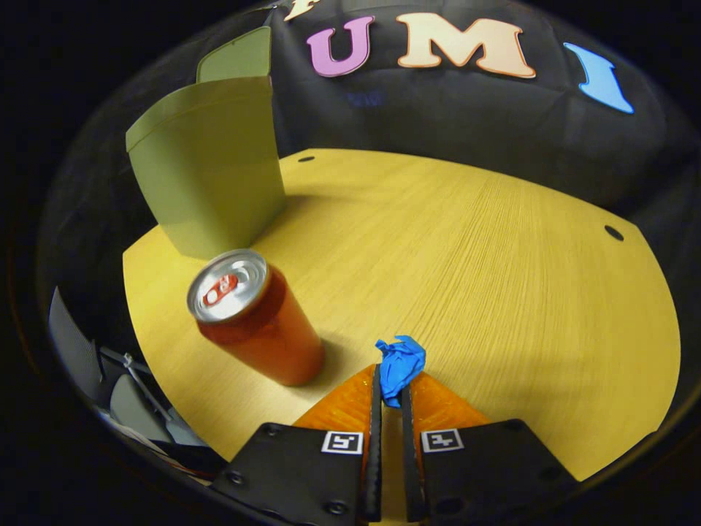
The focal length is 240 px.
Check whether the distance from the camera to the surface at column 514, row 336 exceeds 35 cm. Yes or no?
no
What's the distance between the desk @ column 492, row 256 and the red pop can @ column 255, row 318 in cm?
~28.9 cm
distance camera the red pop can @ column 255, row 318
I need it in cm.
~11.9 cm
If I'm looking through this camera, how far away is the bin @ column 211, row 168 in cm?
~23.2 cm
What's the z-distance of the surface at column 507, row 392 from the camera in cm?
~13.9 cm
What depth does the camera see the desk @ column 492, row 256 at in cm?
~27.7 cm
Estimate how far from the lens the surface at column 353, row 123 is. I need it in cm.
~68.4 cm
